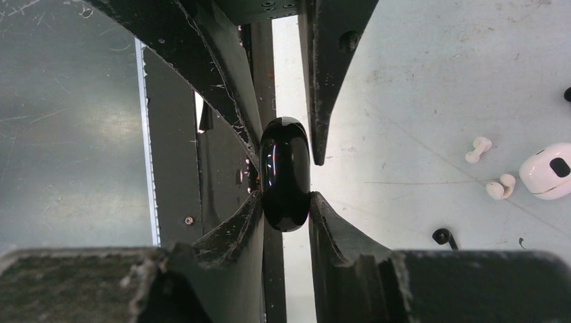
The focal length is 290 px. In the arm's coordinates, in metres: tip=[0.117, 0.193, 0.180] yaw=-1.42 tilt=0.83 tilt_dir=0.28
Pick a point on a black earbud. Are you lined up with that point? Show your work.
Black earbud: at (442, 236)
Where the gripper would land if it went straight down: (286, 196)
Error right in the picture ≈ 0.137 m
Error up in the picture ≈ -0.070 m
Picture right, in the arm's axes = (cos(yaw), sin(yaw)) = (cos(-1.42), sin(-1.42)) = (0.150, -0.989)
Picture up, in the arm's axes = (-sin(yaw), cos(yaw)) = (0.989, 0.150)
Move = error right · picture right + error up · picture up = 0.137 · (0.150, -0.989) + (-0.070) · (0.989, 0.150) = (-0.049, -0.146) m
New position = tip + move = (0.117, 0.193) + (-0.049, -0.146) = (0.068, 0.047) m
Distance to move = √((-0.049)² + (-0.146)²) = 0.154 m
Lined up (within 0.02 m)? 0.154 ≥ 0.02, so no
